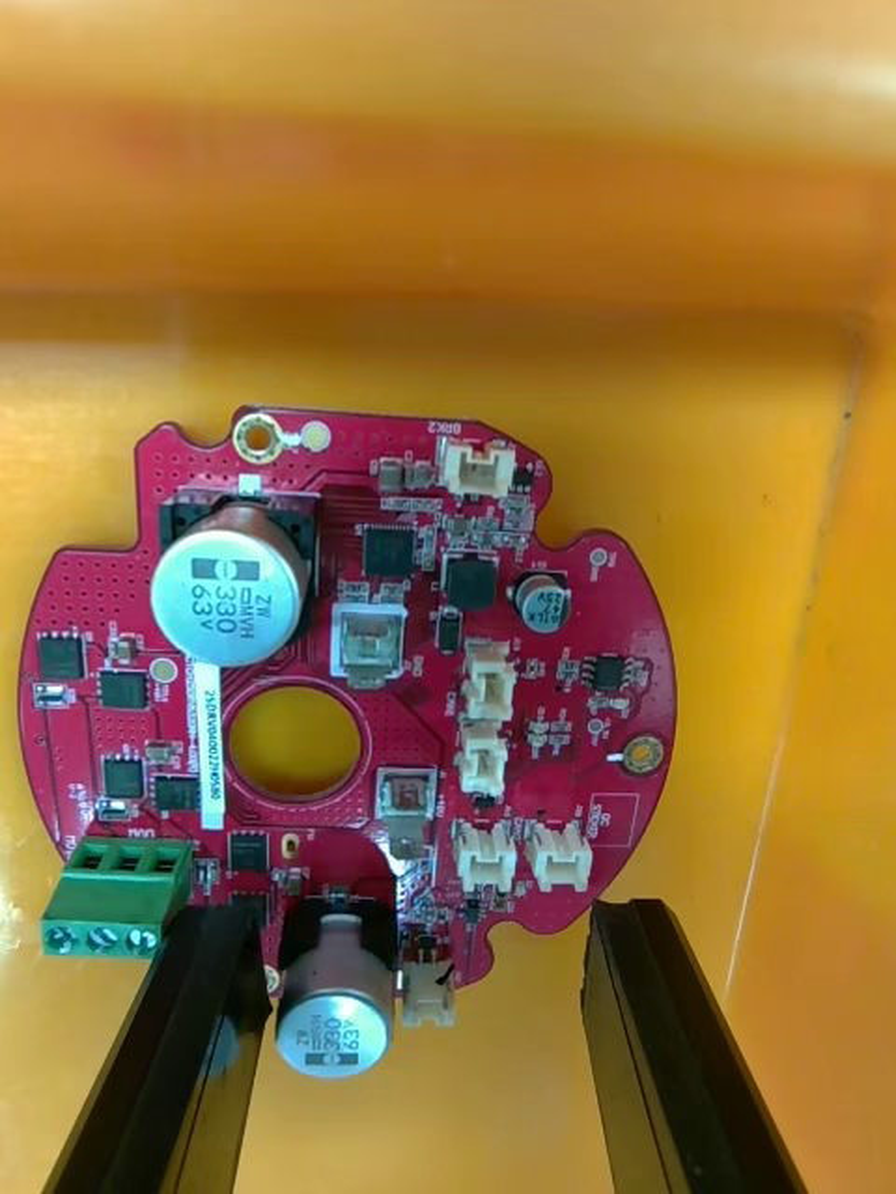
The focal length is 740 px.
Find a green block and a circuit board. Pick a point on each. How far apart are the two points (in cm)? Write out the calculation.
Green block: at (103, 898), depth ≈ 9.6 cm
Circuit board: at (504, 722), depth ≈ 10.4 cm
Difference in the image plane ≈ 5.8 cm
Depth difference = 10.4 − 9.6 = 0.8 cm
Straight-line distance = √(difference in the image plane² + depth difference²) = √(5.8² + 0.8²) = 5.9 cm
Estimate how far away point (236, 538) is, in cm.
7.5
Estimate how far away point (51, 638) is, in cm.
9.4
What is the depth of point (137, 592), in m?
0.094
